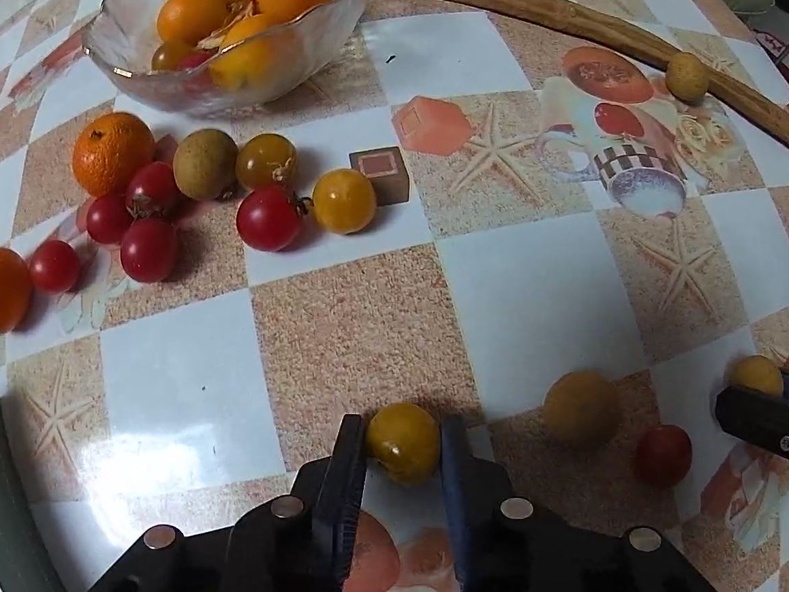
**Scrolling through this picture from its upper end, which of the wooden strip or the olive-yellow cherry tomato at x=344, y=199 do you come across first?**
the wooden strip

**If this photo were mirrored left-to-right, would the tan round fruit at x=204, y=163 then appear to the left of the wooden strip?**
no

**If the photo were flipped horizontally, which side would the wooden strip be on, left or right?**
left

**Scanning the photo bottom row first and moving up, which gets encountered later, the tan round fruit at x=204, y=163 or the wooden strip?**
the wooden strip

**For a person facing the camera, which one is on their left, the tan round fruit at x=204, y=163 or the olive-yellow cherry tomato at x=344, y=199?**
the olive-yellow cherry tomato

